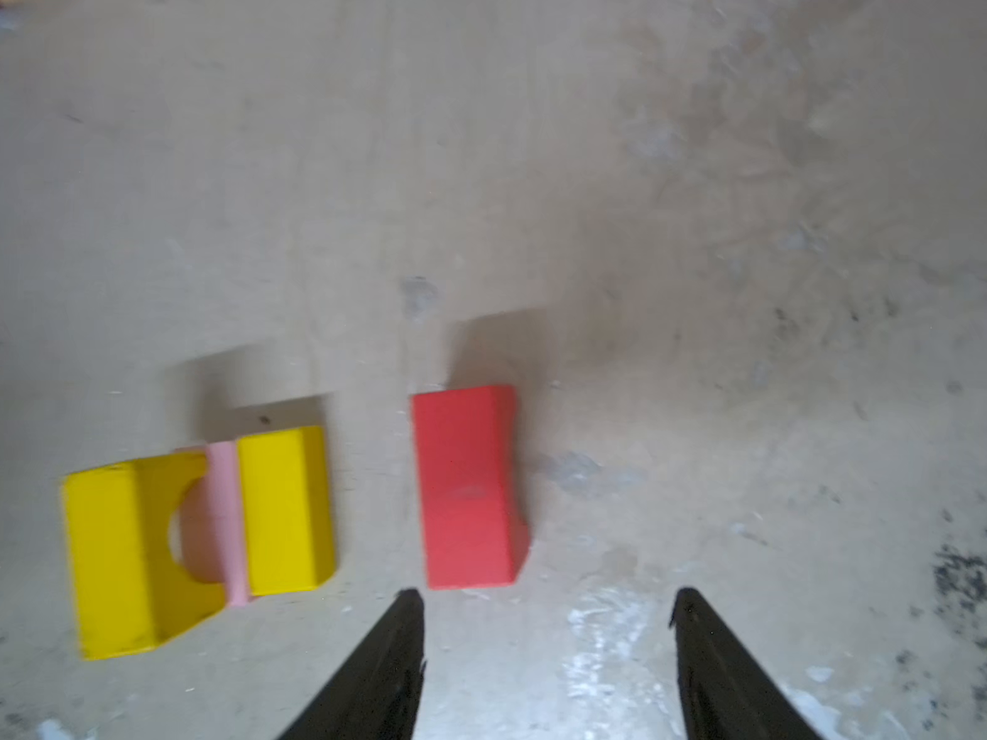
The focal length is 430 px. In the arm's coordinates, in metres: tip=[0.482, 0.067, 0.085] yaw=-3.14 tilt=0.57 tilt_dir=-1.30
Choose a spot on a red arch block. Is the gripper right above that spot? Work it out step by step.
Red arch block: at (465, 487)
Where the gripper would land: (571, 528)
Gap right in the image ~ -0.032 m
Gap up in the image ~ 0.019 m
Image right, in the arm's axes = (cos(yaw), sin(yaw)) = (cos(-3.14), sin(-3.14)) = (-1.000, -0.002)
Image up, in the arm's axes = (-sin(yaw), cos(yaw)) = (0.002, -1.000)
Move = gap right * image right + gap up * image up = -0.032 * (-1.000, -0.002) + 0.019 * (0.002, -1.000) = (0.032, -0.019) m
New position = tip + move = (0.482, 0.067) + (0.032, -0.019) = (0.514, 0.048) m
Length of the move = sqrt(0.032**2 + (-0.019)**2) = 0.037 m
Lined up (within 0.02 m)? 0.037 >= 0.02, so no
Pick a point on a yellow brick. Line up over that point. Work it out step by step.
Yellow brick: at (280, 507)
Where the gripper would land: (571, 528)
Gap right in the image ~ -0.110 m
Gap up in the image ~ 0.008 m
Image right, in the arm's axes = (cos(yaw), sin(yaw)) = (cos(-3.14), sin(-3.14)) = (-1.000, -0.002)
Image up, in the arm's axes = (-sin(yaw), cos(yaw)) = (0.002, -1.000)
Move = gap right * image right + gap up * image up = -0.110 * (-1.000, -0.002) + 0.008 * (0.002, -1.000) = (0.110, -0.008) m
New position = tip + move = (0.482, 0.067) + (0.110, -0.008) = (0.592, 0.059) m
Length of the move = sqrt(0.110**2 + (-0.008)**2) = 0.110 m
Lined up already (within 0.02 m)? 0.110 >= 0.02, so no
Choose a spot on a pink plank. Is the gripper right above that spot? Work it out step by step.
Pink plank: at (223, 520)
Where the gripper would land: (571, 528)
Gap right in the image ~ -0.134 m
Gap up in the image ~ 0.003 m
Image right, in the arm's axes = (cos(yaw), sin(yaw)) = (cos(-3.14), sin(-3.14)) = (-1.000, -0.002)
Image up, in the arm's axes = (-sin(yaw), cos(yaw)) = (0.002, -1.000)
Move = gap right * image right + gap up * image up = -0.134 * (-1.000, -0.002) + 0.003 * (0.002, -1.000) = (0.134, -0.003) m
New position = tip + move = (0.482, 0.067) + (0.134, -0.003) = (0.616, 0.064) m
Length of the move = sqrt(0.134**2 + (-0.003)**2) = 0.134 m
Lined up (within 0.02 m)? 0.134 >= 0.02, so no
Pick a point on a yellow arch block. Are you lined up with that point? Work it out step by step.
Yellow arch block: at (114, 559)
Where the gripper would land: (571, 528)
Gap right in the image ~ -0.143 m
Gap up in the image ~ -0.002 m
Image right, in the arm's axes = (cos(yaw), sin(yaw)) = (cos(-3.14), sin(-3.14)) = (-1.000, -0.002)
Image up, in the arm's axes = (-sin(yaw), cos(yaw)) = (0.002, -1.000)
Move = gap right * image right + gap up * image up = -0.143 * (-1.000, -0.002) + (-0.002) * (0.002, -1.000) = (0.143, 0.002) m
New position = tip + move = (0.482, 0.067) + (0.143, 0.002) = (0.625, 0.069) m
Length of the move = sqrt(0.143**2 + 0.002**2) = 0.143 m
Lined up (within 0.02 m)? 0.143 >= 0.02, so no
